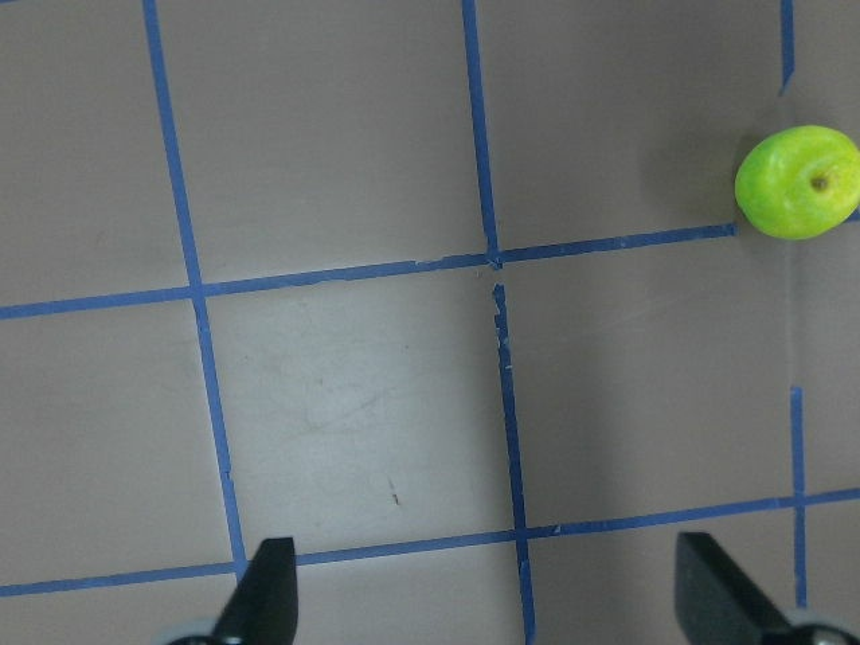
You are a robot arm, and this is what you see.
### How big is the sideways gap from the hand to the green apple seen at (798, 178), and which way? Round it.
To be in line with the green apple seen at (798, 178), the fingertips should slide 24 cm to the right.

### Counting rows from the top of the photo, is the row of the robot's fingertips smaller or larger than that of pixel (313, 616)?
The row number is smaller for the robot's fingertips.

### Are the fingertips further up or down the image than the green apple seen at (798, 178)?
The fingertips are further down in the image.

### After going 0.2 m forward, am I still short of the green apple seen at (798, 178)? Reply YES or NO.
YES

